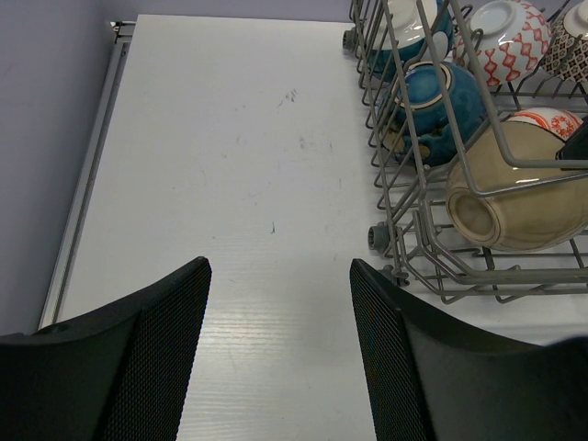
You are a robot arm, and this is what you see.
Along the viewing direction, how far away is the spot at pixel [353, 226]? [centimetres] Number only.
43.8
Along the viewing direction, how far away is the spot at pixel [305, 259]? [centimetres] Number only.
41.6
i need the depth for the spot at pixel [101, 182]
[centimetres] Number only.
44.8
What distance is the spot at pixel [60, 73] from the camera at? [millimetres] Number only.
453
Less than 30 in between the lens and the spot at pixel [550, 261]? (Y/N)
Y
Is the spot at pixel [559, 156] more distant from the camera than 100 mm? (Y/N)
Y
